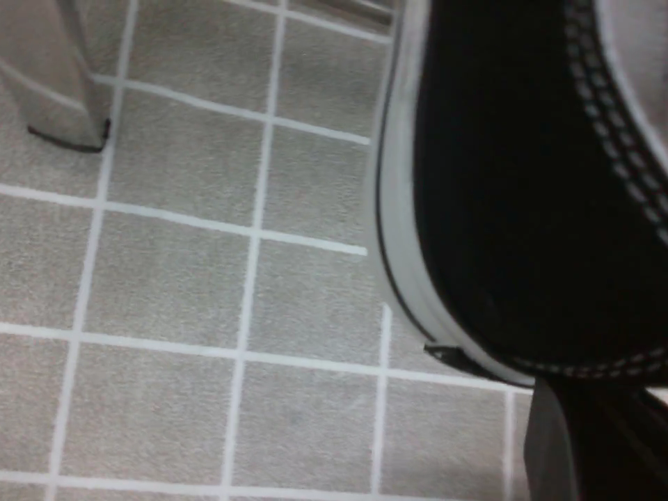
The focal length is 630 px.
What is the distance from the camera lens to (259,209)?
0.674ft

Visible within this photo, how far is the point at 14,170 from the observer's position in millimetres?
186

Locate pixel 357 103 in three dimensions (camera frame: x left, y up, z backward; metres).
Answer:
(-0.008, 0.052, -0.223)

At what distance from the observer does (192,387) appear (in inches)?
7.42

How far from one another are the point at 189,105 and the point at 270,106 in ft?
0.088

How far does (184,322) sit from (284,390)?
37mm

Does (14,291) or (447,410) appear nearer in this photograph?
(14,291)

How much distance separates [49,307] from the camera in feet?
0.595

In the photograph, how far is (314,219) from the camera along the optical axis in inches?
8.29

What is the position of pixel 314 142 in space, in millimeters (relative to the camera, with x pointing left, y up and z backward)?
(7, 37, -216)

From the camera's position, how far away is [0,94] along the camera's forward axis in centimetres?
18.9

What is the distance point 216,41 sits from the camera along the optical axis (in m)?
0.212

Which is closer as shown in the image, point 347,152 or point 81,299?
point 81,299

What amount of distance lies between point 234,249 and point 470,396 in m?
0.094

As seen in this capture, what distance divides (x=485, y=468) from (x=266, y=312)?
9.1 cm

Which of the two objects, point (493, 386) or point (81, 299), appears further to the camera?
point (493, 386)

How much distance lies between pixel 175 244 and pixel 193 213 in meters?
0.012

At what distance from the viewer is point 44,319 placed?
180 millimetres

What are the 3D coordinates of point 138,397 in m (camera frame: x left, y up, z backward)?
(0.057, -0.043, -0.184)

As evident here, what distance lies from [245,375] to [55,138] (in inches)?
3.59

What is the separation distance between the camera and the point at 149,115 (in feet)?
0.658
